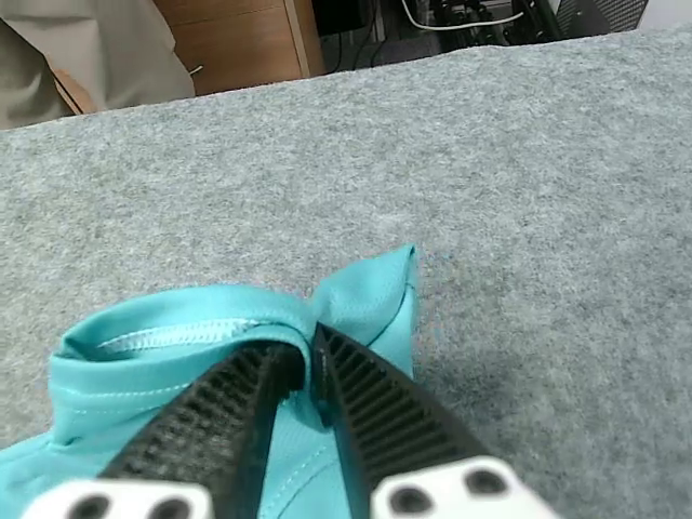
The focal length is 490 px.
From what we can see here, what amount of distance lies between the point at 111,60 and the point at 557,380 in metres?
0.601

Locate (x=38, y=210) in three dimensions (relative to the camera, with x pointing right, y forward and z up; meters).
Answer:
(-0.161, 0.264, 0.023)

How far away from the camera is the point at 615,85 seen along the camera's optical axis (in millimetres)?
229

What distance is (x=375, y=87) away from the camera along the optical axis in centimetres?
25.6

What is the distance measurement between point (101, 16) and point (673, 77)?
1.834 ft

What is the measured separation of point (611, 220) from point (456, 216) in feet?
0.199

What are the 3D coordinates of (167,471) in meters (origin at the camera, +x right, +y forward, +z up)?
(-0.028, 0.081, -0.036)

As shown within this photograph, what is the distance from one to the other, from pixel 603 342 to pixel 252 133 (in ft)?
0.620

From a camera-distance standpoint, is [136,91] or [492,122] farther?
[136,91]

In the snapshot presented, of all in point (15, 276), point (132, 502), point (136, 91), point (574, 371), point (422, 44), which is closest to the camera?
point (132, 502)

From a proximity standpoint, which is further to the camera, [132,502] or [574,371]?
[574,371]

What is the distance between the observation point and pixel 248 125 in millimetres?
263

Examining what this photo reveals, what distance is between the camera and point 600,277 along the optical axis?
190mm

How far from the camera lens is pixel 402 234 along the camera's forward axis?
21.3 cm

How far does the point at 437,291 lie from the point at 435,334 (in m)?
0.018

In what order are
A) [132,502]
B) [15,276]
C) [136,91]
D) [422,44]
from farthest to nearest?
[422,44]
[136,91]
[15,276]
[132,502]

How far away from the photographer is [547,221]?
0.668 feet

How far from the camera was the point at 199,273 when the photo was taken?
227 millimetres

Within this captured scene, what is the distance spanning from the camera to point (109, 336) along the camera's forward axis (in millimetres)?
133

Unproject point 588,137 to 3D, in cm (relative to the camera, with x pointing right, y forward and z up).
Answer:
(11.1, 21.9, 5.1)

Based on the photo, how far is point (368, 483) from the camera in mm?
82

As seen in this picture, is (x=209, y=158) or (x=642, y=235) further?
(x=209, y=158)

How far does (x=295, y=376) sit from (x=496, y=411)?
3.43 inches
